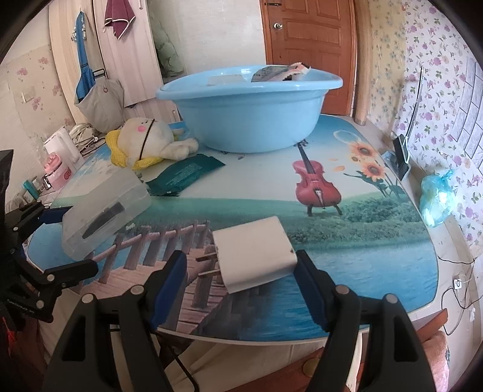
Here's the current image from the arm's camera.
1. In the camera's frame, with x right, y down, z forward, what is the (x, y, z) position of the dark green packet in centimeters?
-5.9, -3.1, 19.3
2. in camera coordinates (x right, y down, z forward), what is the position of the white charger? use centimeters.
1.0, 2.9, 10.4
